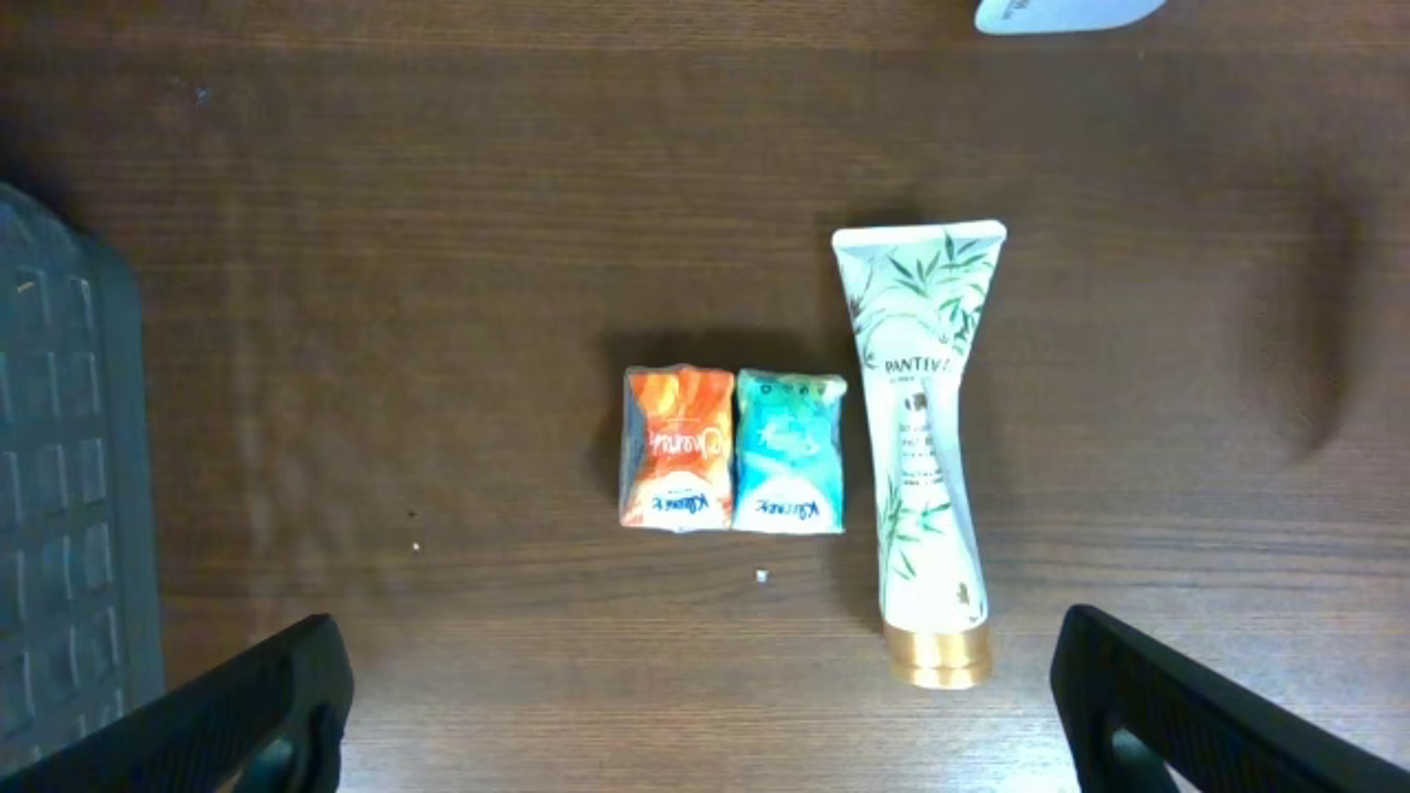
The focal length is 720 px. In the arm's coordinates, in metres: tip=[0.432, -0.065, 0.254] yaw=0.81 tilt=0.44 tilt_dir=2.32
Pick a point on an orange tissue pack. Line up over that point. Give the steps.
Orange tissue pack: at (677, 421)
Where the gripper would land: (691, 462)
Gap right in the picture ~ -0.007 m
Gap up in the picture ~ 0.019 m
Picture right, in the arm's axes = (cos(yaw), sin(yaw)) = (cos(0.81), sin(0.81)) = (0.689, 0.724)
Picture up, in the arm's axes = (-sin(yaw), cos(yaw)) = (-0.724, 0.689)
Move = gap right * picture right + gap up * picture up = -0.007 * (0.689, 0.724) + 0.019 * (-0.724, 0.689) = (-0.019, 0.008) m
Target = tip + move = (0.432, -0.065) + (-0.019, 0.008) = (0.413, -0.057) m
Length of the move = sqrt((-0.019)**2 + 0.008**2) = 0.021 m
Already lined up (within 0.02 m)? 0.021 >= 0.02, so no
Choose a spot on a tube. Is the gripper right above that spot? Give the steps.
Tube: at (917, 267)
Where the gripper would land: (691, 462)
Gap right in the picture ~ 0.101 m
Gap up in the picture ~ 0.089 m
Picture right, in the arm's axes = (cos(yaw), sin(yaw)) = (cos(0.81), sin(0.81)) = (0.689, 0.724)
Picture up, in the arm's axes = (-sin(yaw), cos(yaw)) = (-0.724, 0.689)
Move = gap right * picture right + gap up * picture up = 0.101 * (0.689, 0.724) + 0.089 * (-0.724, 0.689) = (0.005, 0.134) m
Target = tip + move = (0.432, -0.065) + (0.005, 0.134) = (0.437, 0.069) m
Length of the move = sqrt(0.005**2 + 0.134**2) = 0.134 m
Lined up (within 0.02 m)? 0.134 >= 0.02, so no
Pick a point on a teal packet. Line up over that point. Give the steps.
Teal packet: at (789, 404)
Where the gripper would land: (691, 462)
Gap right in the picture ~ 0.044 m
Gap up in the picture ~ 0.027 m
Picture right, in the arm's axes = (cos(yaw), sin(yaw)) = (cos(0.81), sin(0.81)) = (0.689, 0.724)
Picture up, in the arm's axes = (-sin(yaw), cos(yaw)) = (-0.724, 0.689)
Move = gap right * picture right + gap up * picture up = 0.044 * (0.689, 0.724) + 0.027 * (-0.724, 0.689) = (0.011, 0.050) m
Target = tip + move = (0.432, -0.065) + (0.011, 0.050) = (0.443, -0.015) m
Length of the move = sqrt(0.011**2 + 0.050**2) = 0.051 m
Already lined up (within 0.02 m)? 0.051 >= 0.02, so no
